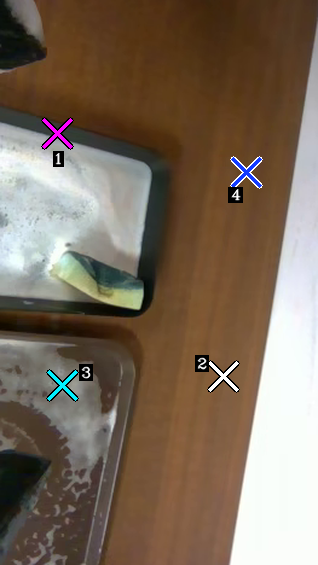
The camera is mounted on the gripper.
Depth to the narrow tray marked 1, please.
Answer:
About 40.1cm
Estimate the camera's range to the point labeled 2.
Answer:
About 56.2cm
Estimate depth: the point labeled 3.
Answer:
About 44.8cm
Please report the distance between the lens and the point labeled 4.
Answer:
About 53.6cm
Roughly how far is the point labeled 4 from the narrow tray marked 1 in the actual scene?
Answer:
About 26.4cm
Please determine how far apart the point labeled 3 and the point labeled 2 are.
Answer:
About 23.0cm
